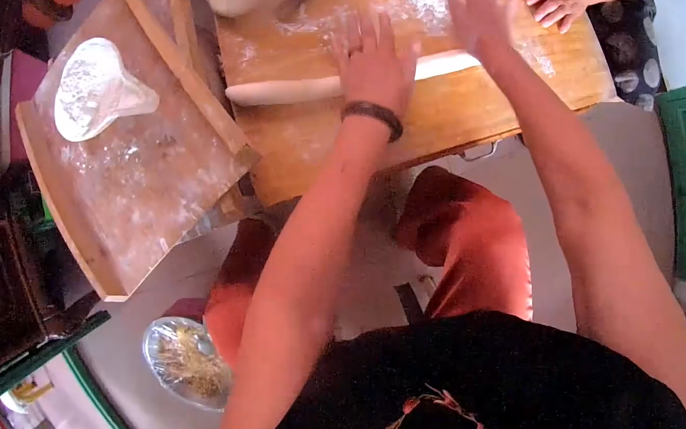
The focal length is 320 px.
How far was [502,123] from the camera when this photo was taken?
457 mm

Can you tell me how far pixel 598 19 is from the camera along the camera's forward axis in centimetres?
39.5

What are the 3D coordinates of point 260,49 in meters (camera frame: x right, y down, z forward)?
(-0.127, -0.243, 0.418)

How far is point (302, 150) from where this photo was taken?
16.79 inches

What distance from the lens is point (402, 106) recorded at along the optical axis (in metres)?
0.34

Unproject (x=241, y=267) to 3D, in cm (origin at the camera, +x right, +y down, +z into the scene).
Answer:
(-15.4, 8.2, 46.1)

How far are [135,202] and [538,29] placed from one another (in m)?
0.69

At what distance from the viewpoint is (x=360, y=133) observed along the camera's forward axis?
0.33 m

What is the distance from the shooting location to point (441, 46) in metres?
0.41

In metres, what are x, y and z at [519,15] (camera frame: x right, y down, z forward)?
(0.303, -0.338, 0.405)

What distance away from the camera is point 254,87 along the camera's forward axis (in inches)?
15.72

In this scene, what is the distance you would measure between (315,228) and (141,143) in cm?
26.2

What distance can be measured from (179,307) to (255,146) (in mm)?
509

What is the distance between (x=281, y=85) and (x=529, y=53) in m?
0.41

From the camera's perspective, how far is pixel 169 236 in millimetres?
356

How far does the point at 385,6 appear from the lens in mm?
407
